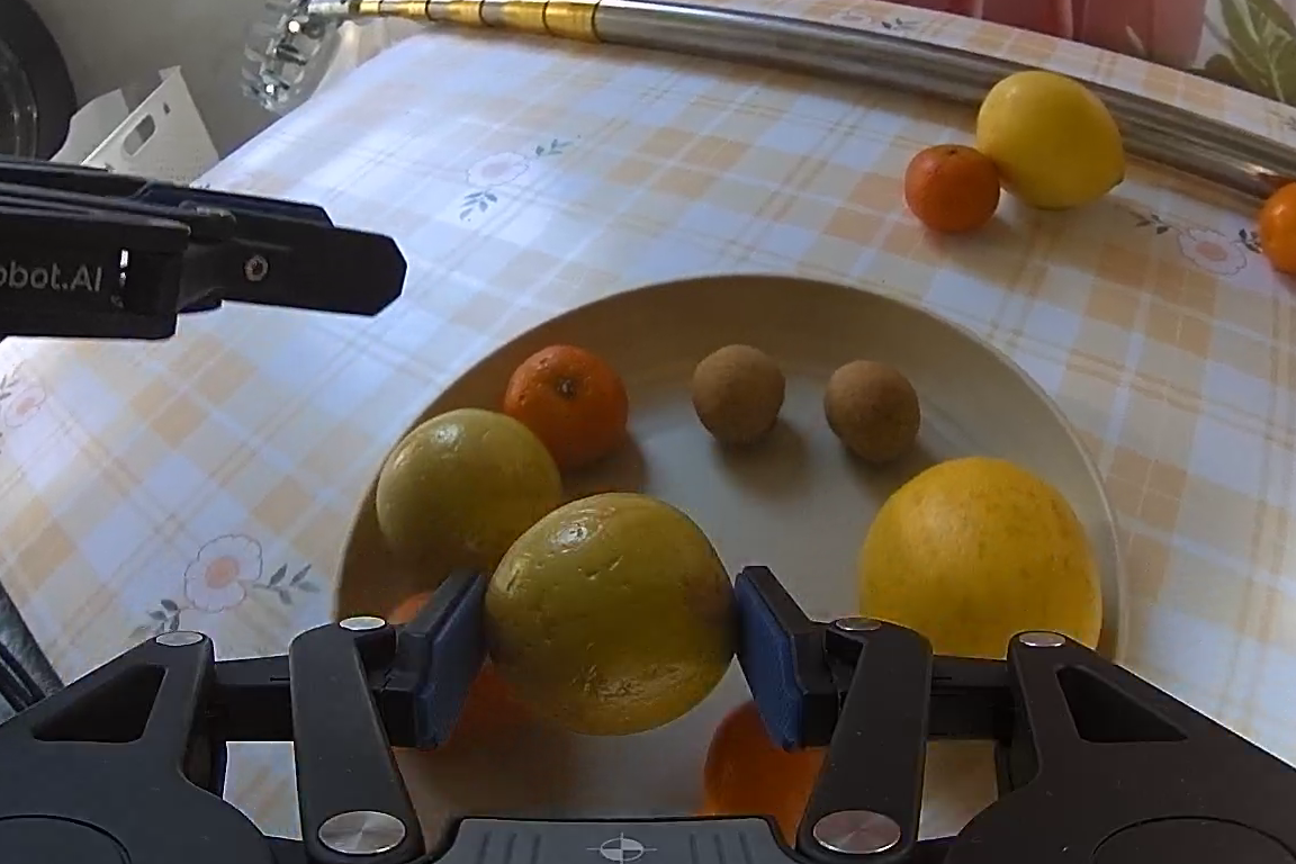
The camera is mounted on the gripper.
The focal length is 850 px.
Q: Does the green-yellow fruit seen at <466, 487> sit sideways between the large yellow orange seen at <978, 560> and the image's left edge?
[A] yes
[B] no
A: A
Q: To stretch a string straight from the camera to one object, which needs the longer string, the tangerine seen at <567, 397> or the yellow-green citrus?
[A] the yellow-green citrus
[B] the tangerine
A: B
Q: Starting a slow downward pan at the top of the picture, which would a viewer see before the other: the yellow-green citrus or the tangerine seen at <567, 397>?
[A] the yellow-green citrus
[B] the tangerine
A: B
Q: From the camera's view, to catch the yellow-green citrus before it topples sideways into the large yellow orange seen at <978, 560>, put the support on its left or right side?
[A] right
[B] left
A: A
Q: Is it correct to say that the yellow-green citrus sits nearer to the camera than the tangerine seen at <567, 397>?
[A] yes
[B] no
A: A
